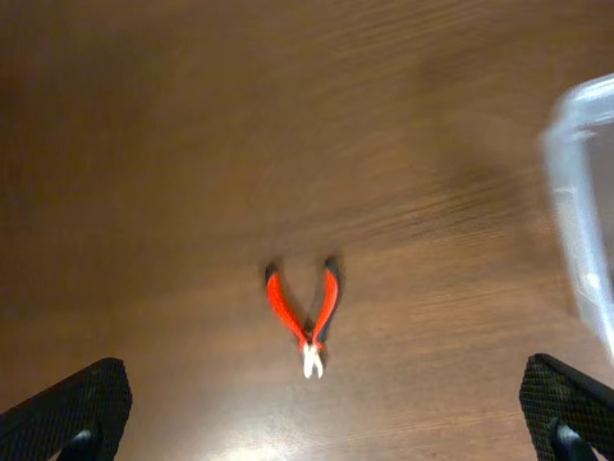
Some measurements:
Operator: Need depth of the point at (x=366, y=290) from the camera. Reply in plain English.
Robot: It's roughly 37.6 cm from the lens.
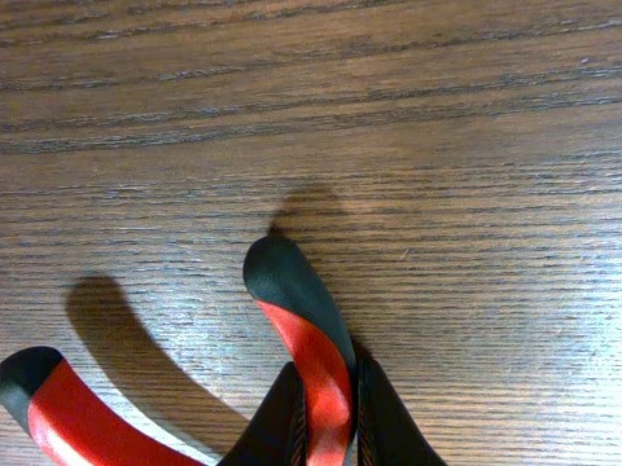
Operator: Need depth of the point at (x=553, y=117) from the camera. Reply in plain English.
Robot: It's roughly 7.1 cm from the lens.
